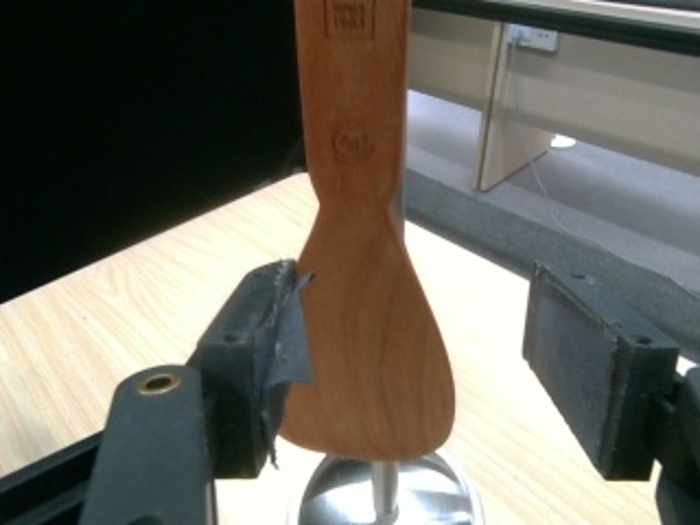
Question: How far is the spatula at (370, 318) to the point at (160, 49), in centimetres?
Answer: 118.3 centimeters

Question: How far is the point at (1, 141) to the point at (453, 239), in centimetres?
Answer: 163.3 centimeters

Question: How far is the point at (355, 257) to the point at (359, 90), in centimetres?
Answer: 5.0 centimeters

Question: How far is the point at (40, 370) to the point at (180, 99), in centimetres?
Answer: 90.7 centimeters

Question: Given the point at (180, 99) and the spatula at (370, 318), return the one closer to the camera.
Answer: The spatula at (370, 318) is closer to the camera.

